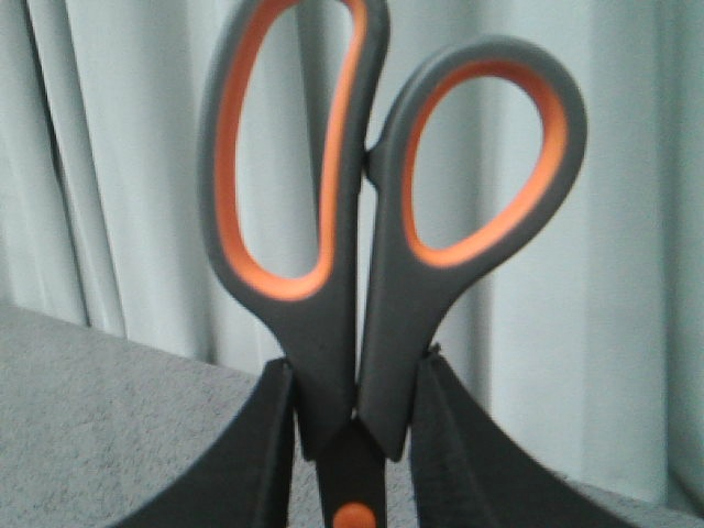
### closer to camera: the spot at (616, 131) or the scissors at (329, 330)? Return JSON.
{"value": "scissors at (329, 330)"}

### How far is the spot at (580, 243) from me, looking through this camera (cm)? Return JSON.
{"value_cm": 37.4}

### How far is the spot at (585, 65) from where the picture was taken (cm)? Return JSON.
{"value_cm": 33.6}

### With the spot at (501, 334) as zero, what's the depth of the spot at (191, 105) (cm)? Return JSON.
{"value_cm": 10.9}

